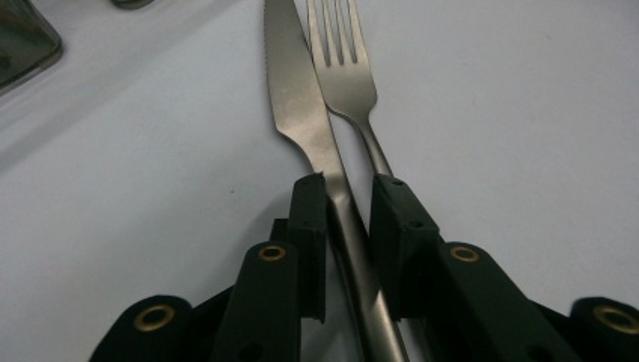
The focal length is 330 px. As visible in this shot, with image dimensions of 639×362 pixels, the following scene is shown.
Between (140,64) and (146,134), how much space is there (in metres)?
0.04

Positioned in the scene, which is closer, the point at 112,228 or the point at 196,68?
the point at 112,228

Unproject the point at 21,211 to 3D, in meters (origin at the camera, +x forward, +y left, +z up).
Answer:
(0.110, 0.101, -0.010)

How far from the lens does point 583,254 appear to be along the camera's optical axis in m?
0.11

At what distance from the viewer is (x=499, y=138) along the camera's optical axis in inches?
5.21

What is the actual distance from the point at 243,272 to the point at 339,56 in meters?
0.10

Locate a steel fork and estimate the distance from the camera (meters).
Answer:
(347, 68), 0.136 meters

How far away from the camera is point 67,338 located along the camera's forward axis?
3.76 inches

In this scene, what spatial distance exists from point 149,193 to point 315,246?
74 mm

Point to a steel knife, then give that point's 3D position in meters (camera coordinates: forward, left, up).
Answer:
[297,97], at (0.129, 0.009, 0.033)

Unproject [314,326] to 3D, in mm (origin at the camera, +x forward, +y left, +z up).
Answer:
(100, 2, -44)

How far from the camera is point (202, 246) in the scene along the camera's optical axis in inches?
4.28

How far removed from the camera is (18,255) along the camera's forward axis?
0.10 m

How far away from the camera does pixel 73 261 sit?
104 mm

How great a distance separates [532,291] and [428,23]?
125 mm

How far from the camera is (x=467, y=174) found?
0.409 ft

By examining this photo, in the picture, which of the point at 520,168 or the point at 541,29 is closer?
the point at 520,168

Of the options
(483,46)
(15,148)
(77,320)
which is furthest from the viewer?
(483,46)

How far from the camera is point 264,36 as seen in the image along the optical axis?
0.463 ft
